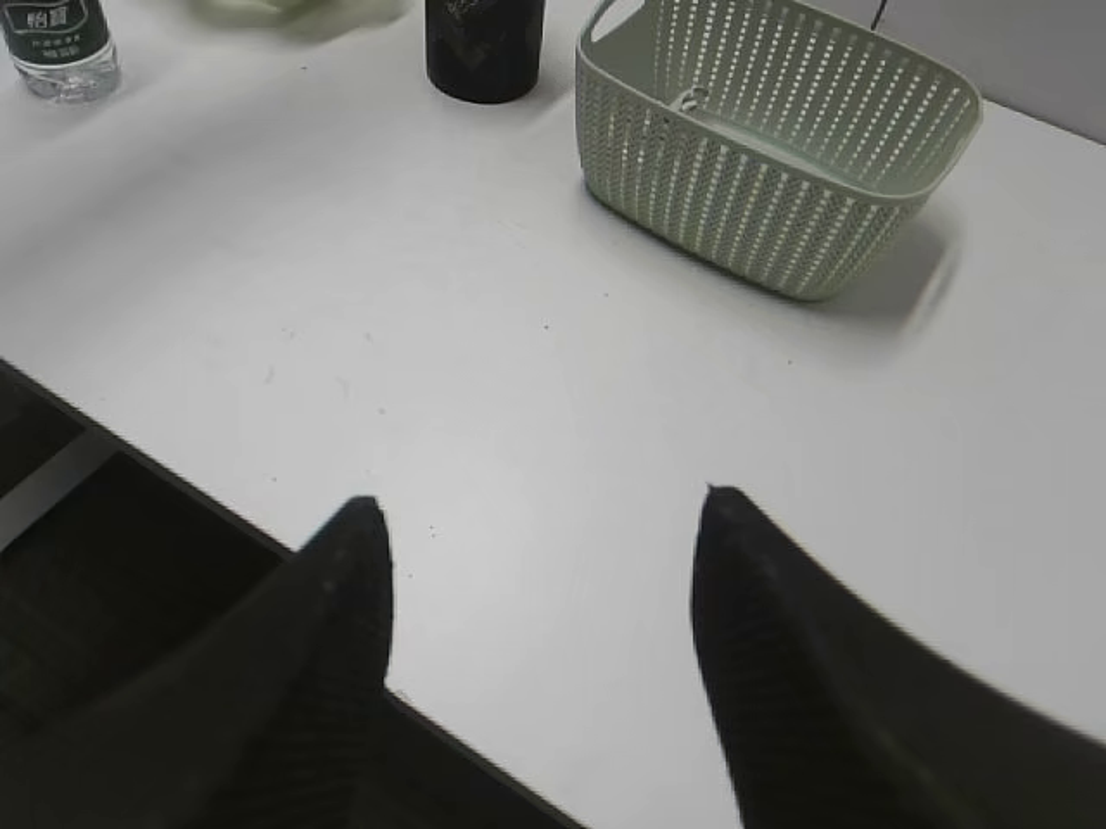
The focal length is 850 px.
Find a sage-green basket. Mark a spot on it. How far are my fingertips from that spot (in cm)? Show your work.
Where the fingertips would meet: pixel (548, 559), depth ≈ 12.1 cm
Sage-green basket: pixel (776, 166), depth ≈ 40.2 cm
Ahead = object depth - fingertip depth = 40.2 - 12.1 = 28.1 cm
Right of the fingertips ≈ 10.5 cm
Down from the fingertips ≈ -12.7 cm
Total distance = sqrt(ahead^2 + right^2 + down^2) = sqrt(28.1^2 + 10.5^2 + (-12.7)^2) = 32.6 cm
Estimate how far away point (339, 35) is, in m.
0.58
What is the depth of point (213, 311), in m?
0.43
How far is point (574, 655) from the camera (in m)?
0.34
